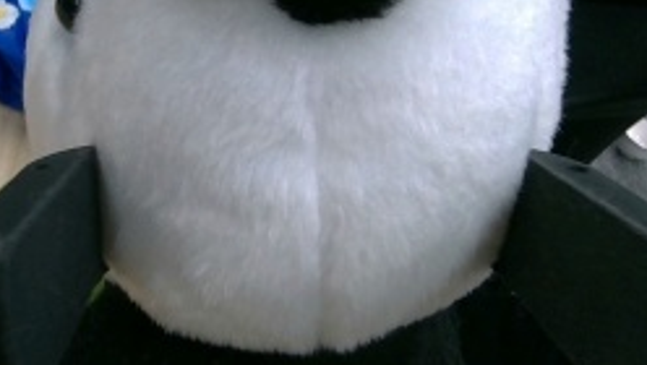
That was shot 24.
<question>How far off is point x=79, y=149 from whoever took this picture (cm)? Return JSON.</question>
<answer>{"answer_cm": 8.3}</answer>
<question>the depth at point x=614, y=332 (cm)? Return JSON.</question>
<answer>{"answer_cm": 7.6}</answer>
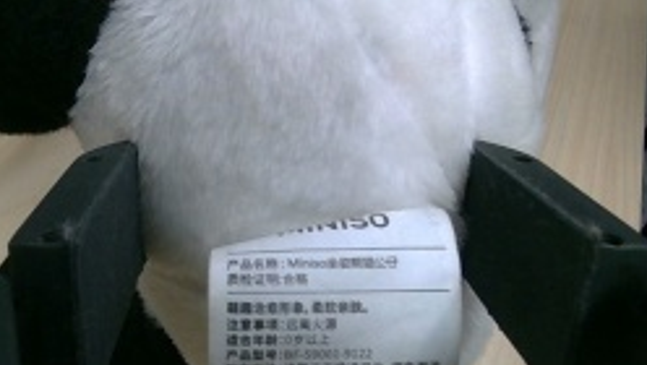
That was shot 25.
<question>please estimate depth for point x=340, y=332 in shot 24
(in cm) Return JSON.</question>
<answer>{"answer_cm": 9.9}</answer>
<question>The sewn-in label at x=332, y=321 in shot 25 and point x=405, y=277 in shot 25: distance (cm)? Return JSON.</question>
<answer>{"answer_cm": 1.2}</answer>
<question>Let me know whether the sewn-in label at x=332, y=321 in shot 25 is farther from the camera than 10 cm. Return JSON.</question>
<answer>{"answer": false}</answer>
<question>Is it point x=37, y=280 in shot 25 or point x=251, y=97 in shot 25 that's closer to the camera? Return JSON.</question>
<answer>{"answer": "point x=37, y=280 in shot 25"}</answer>
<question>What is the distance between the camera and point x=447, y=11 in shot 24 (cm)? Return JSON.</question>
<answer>{"answer_cm": 8.5}</answer>
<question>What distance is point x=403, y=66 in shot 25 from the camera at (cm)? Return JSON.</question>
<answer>{"answer_cm": 9.0}</answer>
